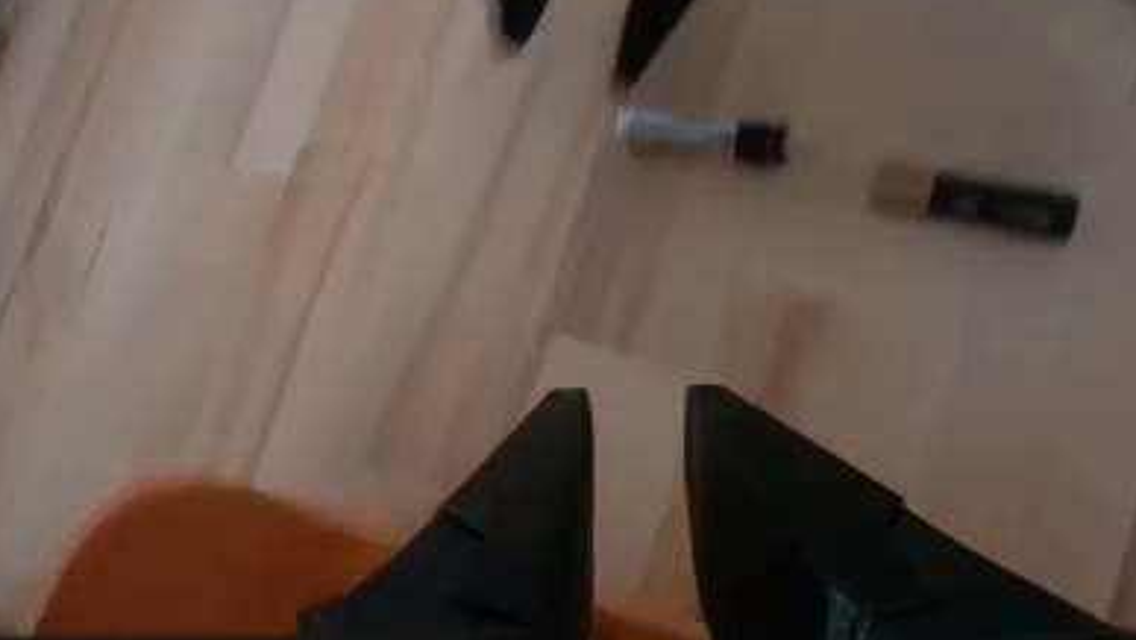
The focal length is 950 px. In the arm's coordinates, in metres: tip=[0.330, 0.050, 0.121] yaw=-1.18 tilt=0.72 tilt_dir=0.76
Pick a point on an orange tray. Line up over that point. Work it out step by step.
Orange tray: pixel (227, 568)
Spot straight below the gripper: (744, 501)
Gap right in the image ≈ -0.110 m
Gap up in the image ≈ -0.015 m
Image right, in the arm's axes = (cos(yaw), sin(yaw)) = (cos(-1.18), sin(-1.18)) = (0.381, -0.925)
Image up, in the arm's axes = (-sin(yaw), cos(yaw)) = (0.925, 0.381)
Move = gap right × image right + gap up × image up = -0.110 × (0.381, -0.925) + (-0.015) × (0.925, 0.381) = (-0.056, 0.096) m
Target = tip + move = (0.330, 0.050) + (-0.056, 0.096) = (0.274, 0.146) m
Distance to move = √((-0.056)² + 0.096²) = 0.111 m
Lined up before the move (within 0.02 m)? 0.111 ≥ 0.02, so no
